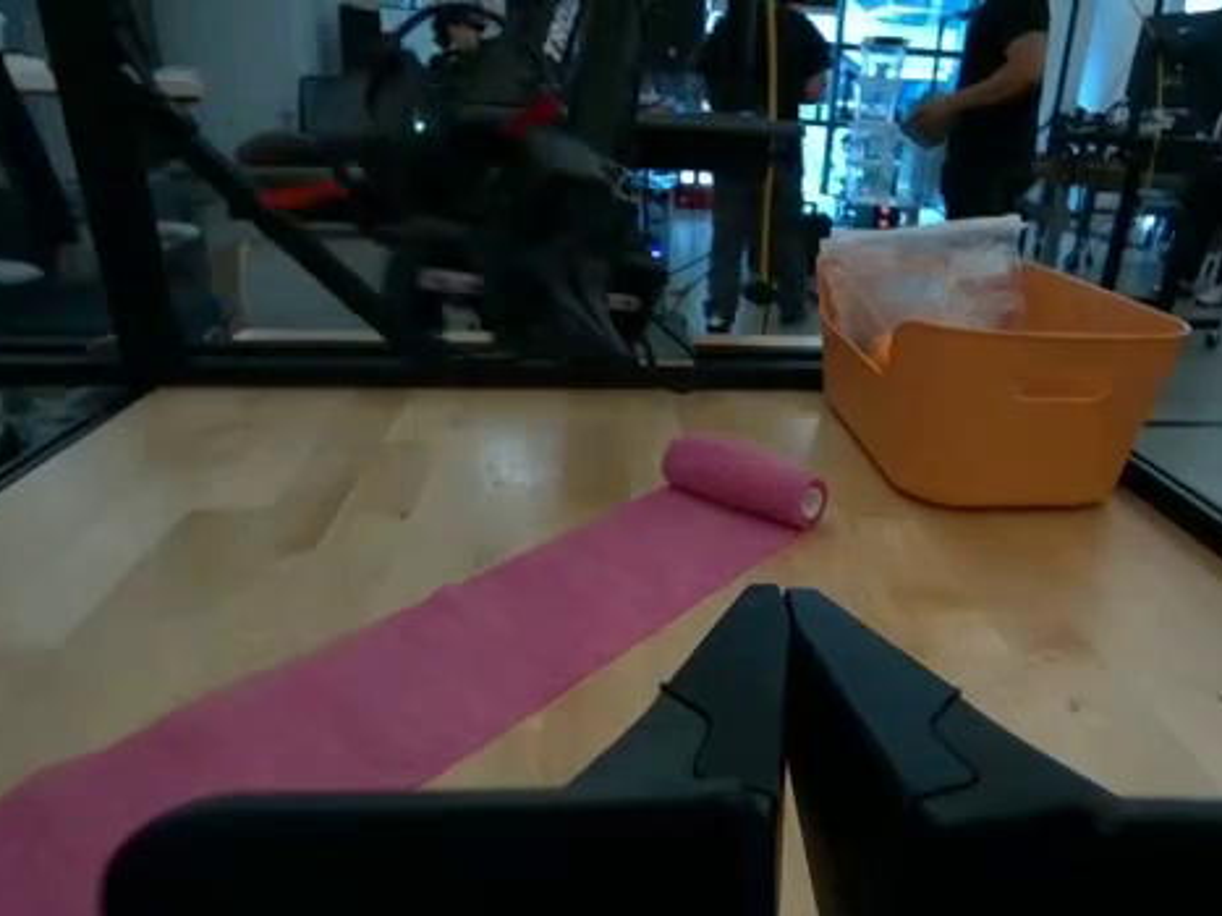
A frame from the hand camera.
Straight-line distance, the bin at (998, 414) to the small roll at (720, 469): 0.168 m.
